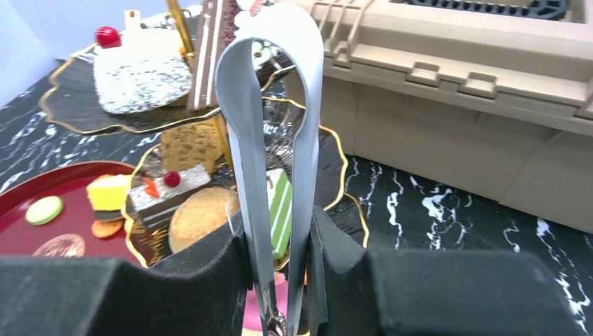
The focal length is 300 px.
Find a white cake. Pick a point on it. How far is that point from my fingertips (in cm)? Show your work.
Where the fingertips would meet: pixel (281, 207), depth ≈ 14.9 cm
White cake: pixel (140, 69), depth ≈ 16.5 cm
Ahead = object depth − fingertip depth = 16.5 − 14.9 = 1.6 cm
Right of the fingertips ≈ -7.8 cm
Down from the fingertips ≈ -7.3 cm
Distance = √(ahead² + right² + down²) = √(1.6² + (-7.8)² + (-7.3)²) = 10.8 cm
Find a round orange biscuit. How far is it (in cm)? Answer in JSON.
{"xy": [103, 229], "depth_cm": 40.5}
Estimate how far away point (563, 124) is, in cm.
25.5
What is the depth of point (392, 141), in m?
0.395
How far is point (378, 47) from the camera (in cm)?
30.9
